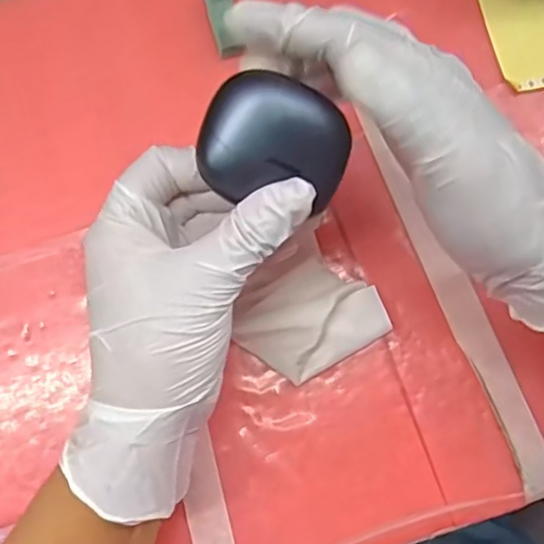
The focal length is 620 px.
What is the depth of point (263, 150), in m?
0.21
